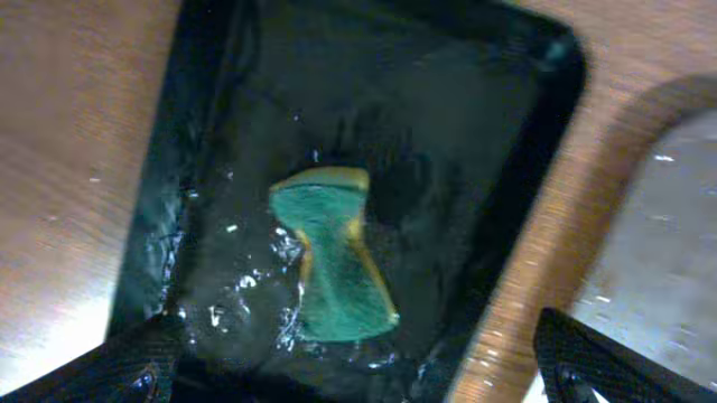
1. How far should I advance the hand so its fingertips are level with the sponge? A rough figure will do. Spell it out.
Eighty-eight millimetres
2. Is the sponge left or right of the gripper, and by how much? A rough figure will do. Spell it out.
Left fifteen millimetres
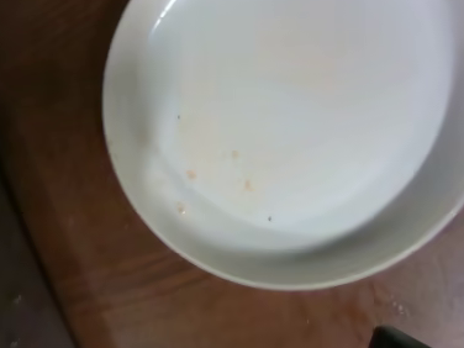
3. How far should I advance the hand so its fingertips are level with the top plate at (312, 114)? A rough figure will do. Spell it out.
One hundred forty-five millimetres
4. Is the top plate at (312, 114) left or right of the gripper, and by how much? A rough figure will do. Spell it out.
Right seventy-five millimetres
